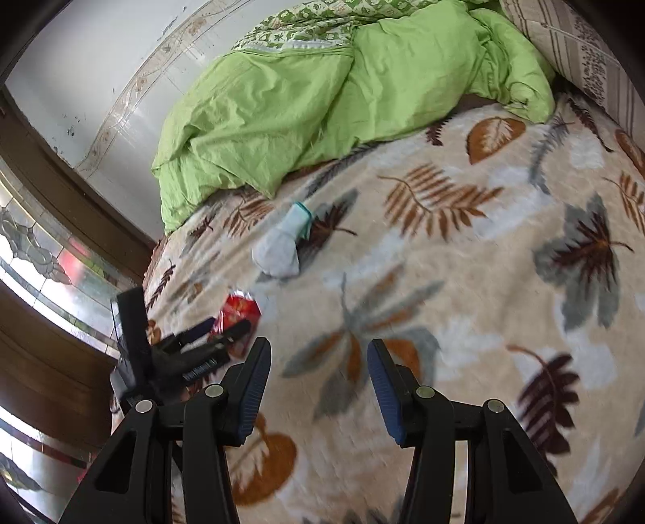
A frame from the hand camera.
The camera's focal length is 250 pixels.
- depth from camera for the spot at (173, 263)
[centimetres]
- About 56.6 cm from the camera.
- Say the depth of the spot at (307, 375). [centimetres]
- Around 23.4 cm.
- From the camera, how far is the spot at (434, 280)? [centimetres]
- It's roughly 21.9 cm from the lens.
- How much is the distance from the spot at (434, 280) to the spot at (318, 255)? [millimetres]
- Roughly 153 mm.
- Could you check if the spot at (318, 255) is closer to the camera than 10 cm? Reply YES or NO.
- NO.
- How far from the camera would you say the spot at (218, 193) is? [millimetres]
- Looks like 595 mm.
